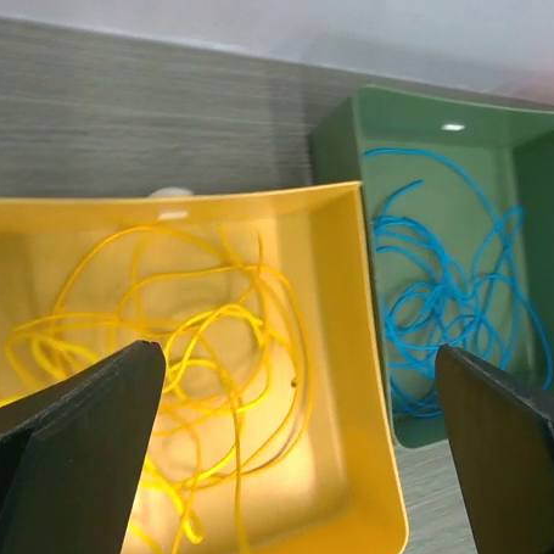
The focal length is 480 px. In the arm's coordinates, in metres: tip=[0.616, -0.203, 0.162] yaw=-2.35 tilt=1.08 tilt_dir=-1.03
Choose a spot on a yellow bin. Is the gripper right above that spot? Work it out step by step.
Yellow bin: at (323, 511)
Spot straight below the gripper: (202, 358)
Offset right in the picture ≈ 0.081 m
Offset up in the picture ≈ -0.093 m
Picture right, in the arm's axes = (cos(yaw), sin(yaw)) = (cos(-2.35), sin(-2.35)) = (-0.703, -0.711)
Picture up, in the arm's axes = (-sin(yaw), cos(yaw)) = (0.711, -0.703)
Move = offset right × picture right + offset up × picture up = 0.081 × (-0.703, -0.711) + (-0.093) × (0.711, -0.703) = (-0.123, 0.008) m
Target = tip + move = (0.616, -0.203) + (-0.123, 0.008) = (0.493, -0.195) m
Distance to move = √((-0.123)² + 0.008²) = 0.123 m
Lined up (within 0.02 m)? 0.123 ≥ 0.02, so no
